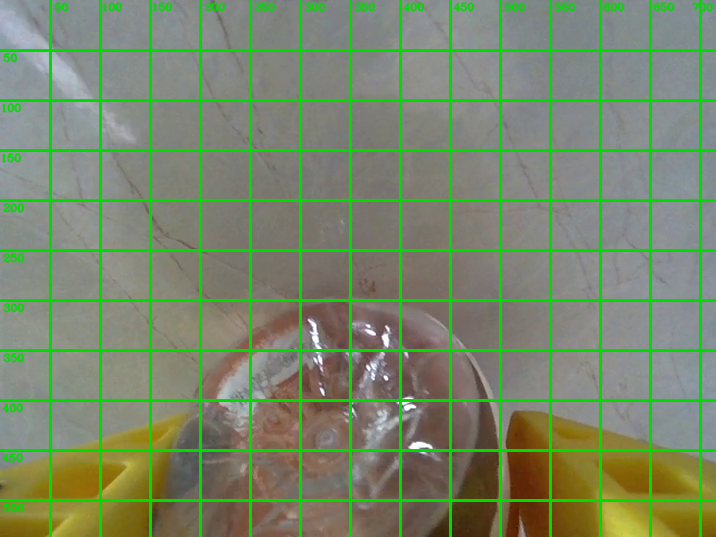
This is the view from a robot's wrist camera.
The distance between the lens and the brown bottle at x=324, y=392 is 74 mm.
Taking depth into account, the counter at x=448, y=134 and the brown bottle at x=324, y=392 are 50 mm apart.
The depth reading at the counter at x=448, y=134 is 79 mm.
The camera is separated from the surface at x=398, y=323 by 79 mm.
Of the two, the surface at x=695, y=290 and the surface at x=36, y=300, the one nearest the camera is the surface at x=36, y=300.
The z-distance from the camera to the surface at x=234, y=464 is 69 mm.
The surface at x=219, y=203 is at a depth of 81 mm.
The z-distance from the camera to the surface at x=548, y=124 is 81 mm.
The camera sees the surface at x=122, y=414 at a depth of 107 mm.
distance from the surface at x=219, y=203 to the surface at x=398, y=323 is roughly 40 mm
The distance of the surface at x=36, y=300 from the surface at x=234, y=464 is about 54 mm.
